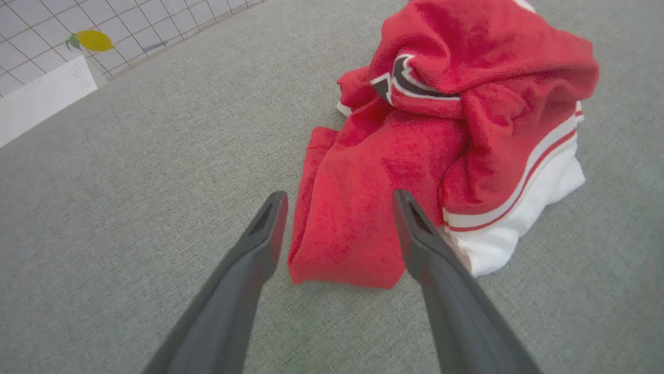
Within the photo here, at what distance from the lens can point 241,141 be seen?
0.19 m

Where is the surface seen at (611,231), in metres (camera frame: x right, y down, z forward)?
(0.181, 0.029, 0.168)

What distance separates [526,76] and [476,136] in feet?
0.11

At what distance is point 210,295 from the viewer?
64 millimetres

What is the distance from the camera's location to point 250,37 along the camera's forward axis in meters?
0.24

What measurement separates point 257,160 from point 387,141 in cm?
9.1

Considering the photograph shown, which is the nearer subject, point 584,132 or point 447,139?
point 447,139

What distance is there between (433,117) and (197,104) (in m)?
0.17

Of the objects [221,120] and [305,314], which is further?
[221,120]

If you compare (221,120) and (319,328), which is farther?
(221,120)

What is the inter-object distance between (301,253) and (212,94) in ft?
0.51

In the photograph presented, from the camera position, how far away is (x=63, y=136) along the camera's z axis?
20.1 centimetres

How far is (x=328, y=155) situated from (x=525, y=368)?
11.8cm

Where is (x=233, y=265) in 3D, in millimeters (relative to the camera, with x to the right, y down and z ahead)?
(-26, 21, 71)

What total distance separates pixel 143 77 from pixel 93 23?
536 millimetres

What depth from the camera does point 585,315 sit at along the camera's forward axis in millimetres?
150

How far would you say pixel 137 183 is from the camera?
0.18m

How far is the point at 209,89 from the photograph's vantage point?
0.21 meters

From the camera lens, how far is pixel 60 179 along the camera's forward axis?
18.3cm

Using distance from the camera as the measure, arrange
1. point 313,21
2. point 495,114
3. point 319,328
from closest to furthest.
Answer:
point 495,114 < point 319,328 < point 313,21

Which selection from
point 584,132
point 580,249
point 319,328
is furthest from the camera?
point 584,132

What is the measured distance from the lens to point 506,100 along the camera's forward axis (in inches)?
4.64

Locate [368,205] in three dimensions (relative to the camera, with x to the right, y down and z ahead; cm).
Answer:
(1.8, 0.9, 13.2)
